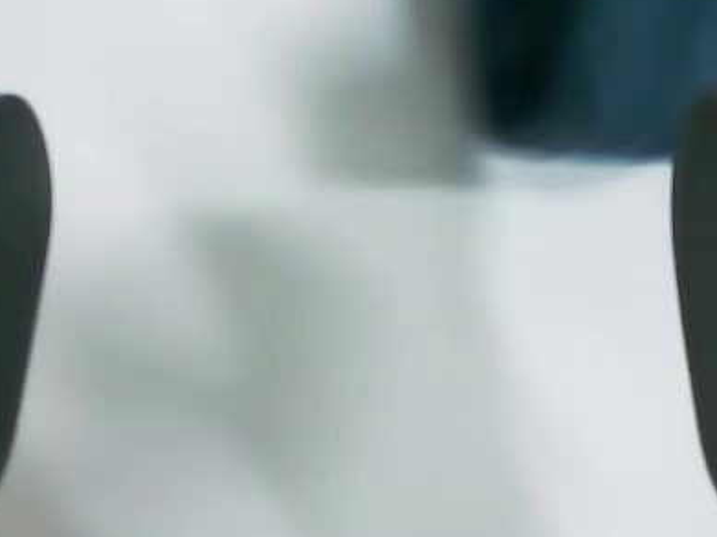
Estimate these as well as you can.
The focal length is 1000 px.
### Could you estimate how far point (512, 336) is from the camera? Tell me briefly.
16.4 cm, roughly.

### Is point (538, 129) out past 20 cm from the camera? Write 1 for yes and 0 for no.
0

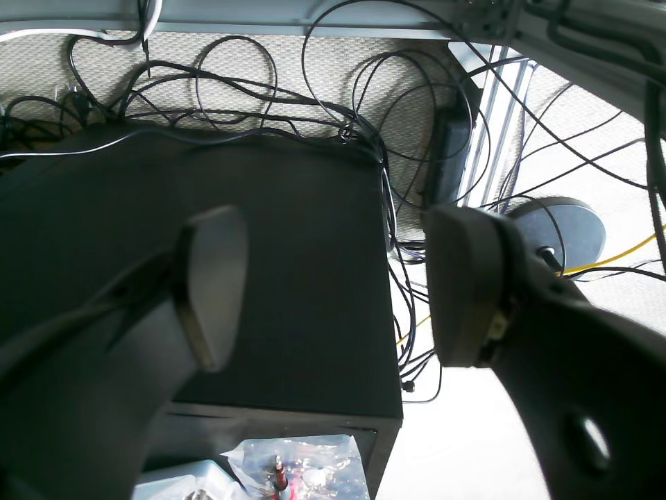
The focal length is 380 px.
### Could you estimate how far point (85, 453) is from the camera? Tell me briefly.
6.5 cm, roughly.

### Is point (624, 339) out past 10 cm from the camera? Write 1 for yes and 0 for no.
0

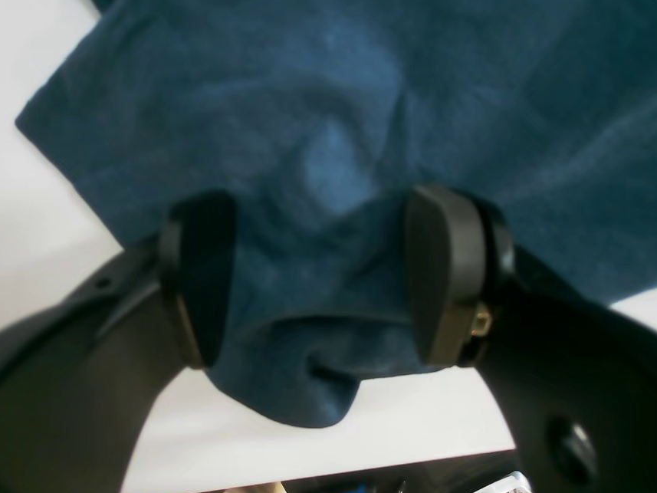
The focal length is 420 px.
### Could you estimate how far point (537, 457) is from the camera? Tell me briefly.
7.8 cm, roughly.

### Is point (0, 13) out past 20 cm from the camera? Write 1 for yes and 0 for no.
0

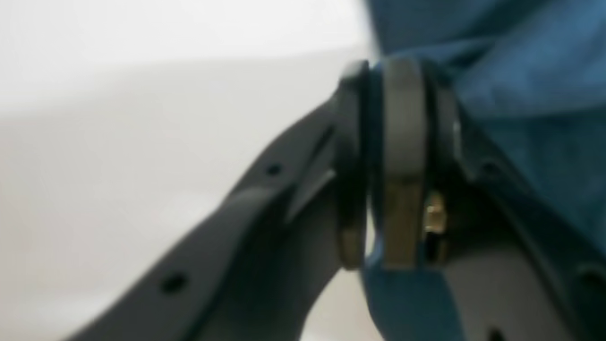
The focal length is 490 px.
### Could you estimate how far point (265, 95) is from the camera? Tell me briefly.
17.4 cm, roughly.

### Is point (22, 38) out past 10 cm from the camera? Write 1 for yes and 0 for no.
1

